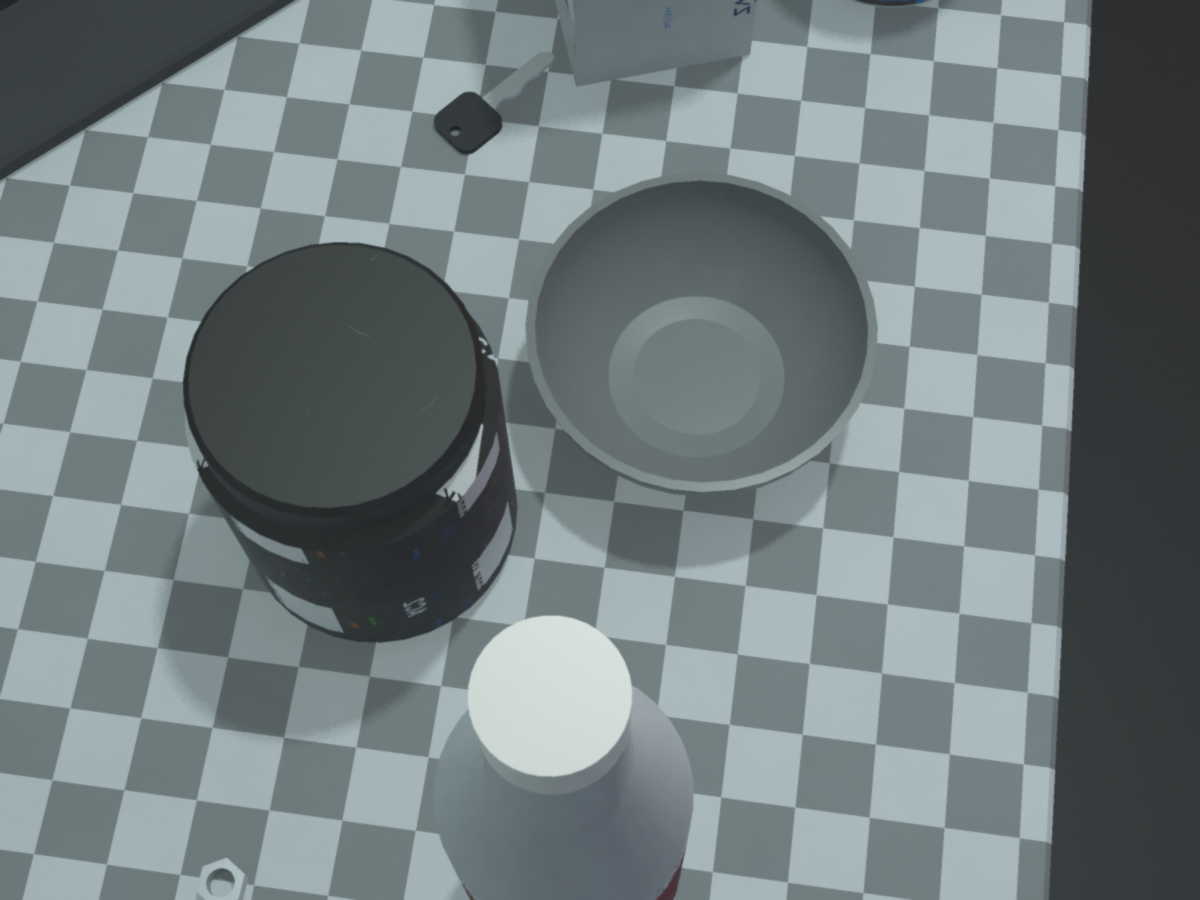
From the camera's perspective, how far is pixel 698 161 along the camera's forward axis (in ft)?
2.100

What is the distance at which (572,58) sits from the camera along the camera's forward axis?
2.110 feet

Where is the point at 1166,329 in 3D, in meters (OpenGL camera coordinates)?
(0.492, 0.105, -1.589)

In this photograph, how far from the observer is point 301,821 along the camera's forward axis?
0.557 m

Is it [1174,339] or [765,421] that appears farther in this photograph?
[1174,339]

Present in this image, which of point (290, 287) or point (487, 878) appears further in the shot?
point (290, 287)

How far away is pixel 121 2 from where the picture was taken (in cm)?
65.4

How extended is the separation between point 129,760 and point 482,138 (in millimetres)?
242

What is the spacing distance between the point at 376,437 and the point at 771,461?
0.152 metres

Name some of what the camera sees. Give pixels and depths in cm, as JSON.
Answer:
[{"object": "key", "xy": [482, 111], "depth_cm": 64.5}, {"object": "jar", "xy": [354, 439], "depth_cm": 47.8}]

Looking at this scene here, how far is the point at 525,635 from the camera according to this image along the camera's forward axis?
339 millimetres

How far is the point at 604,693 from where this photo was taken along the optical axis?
13.16 inches

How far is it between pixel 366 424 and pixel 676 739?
12.3 cm

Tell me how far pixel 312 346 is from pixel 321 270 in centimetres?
2.3

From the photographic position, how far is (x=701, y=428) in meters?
0.599

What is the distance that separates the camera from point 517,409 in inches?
23.86

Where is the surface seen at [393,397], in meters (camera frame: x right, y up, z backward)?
(-0.054, 0.014, -0.482)

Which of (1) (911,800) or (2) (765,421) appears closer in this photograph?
(1) (911,800)
